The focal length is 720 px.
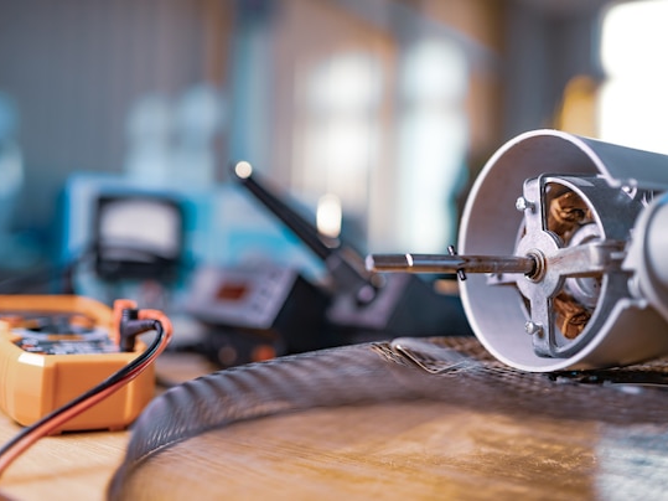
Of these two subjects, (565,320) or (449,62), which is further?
(449,62)

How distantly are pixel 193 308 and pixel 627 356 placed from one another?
0.43 metres

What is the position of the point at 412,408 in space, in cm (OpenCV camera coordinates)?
(5, 11, 49)

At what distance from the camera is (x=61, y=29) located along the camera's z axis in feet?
6.64

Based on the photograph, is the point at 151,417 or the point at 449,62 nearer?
the point at 151,417

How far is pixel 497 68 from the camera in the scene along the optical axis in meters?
3.62

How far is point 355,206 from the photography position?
10.2 feet

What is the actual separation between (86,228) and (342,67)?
243 cm

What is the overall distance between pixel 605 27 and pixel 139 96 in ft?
7.43

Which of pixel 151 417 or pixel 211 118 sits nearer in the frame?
pixel 151 417

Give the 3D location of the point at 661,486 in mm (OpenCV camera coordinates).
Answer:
(154, 111, 337)

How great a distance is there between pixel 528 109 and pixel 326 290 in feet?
10.5

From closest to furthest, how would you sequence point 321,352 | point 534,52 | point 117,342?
point 321,352
point 117,342
point 534,52

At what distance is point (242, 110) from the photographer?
98.6 inches

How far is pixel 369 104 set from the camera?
3.15 meters

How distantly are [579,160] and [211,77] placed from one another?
7.51 ft

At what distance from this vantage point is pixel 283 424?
16.9 inches

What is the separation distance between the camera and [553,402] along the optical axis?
359 mm

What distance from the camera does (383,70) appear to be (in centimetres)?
323

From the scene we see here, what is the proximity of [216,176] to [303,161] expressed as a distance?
519mm

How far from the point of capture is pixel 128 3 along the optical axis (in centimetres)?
223

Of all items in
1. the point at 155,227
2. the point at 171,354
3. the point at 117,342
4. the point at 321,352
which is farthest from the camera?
the point at 155,227

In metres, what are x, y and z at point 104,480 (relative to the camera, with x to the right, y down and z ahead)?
(-0.10, 0.10, 0.31)
